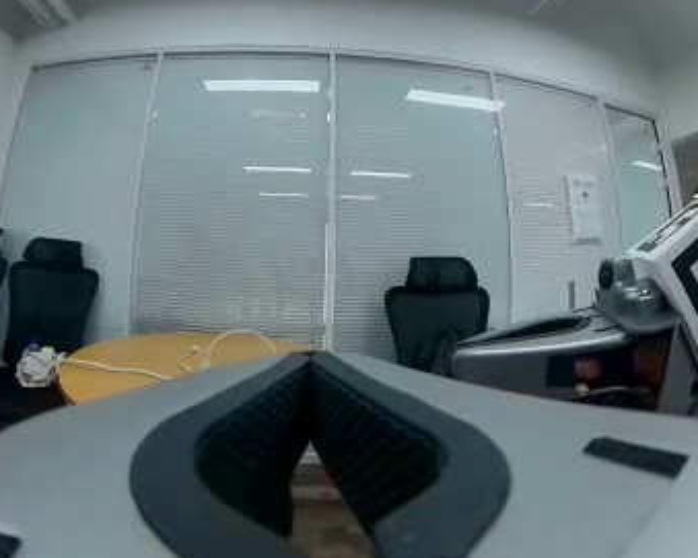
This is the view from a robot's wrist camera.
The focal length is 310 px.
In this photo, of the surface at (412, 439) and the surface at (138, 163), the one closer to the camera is the surface at (412, 439).
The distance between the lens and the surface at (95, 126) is 1.30 m.
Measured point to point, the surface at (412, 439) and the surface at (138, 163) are 1.85 m apart.
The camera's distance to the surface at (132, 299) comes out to 1.44 m.
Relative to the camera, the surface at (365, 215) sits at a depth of 1.60 m.
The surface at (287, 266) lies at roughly 1.56 m from the camera.
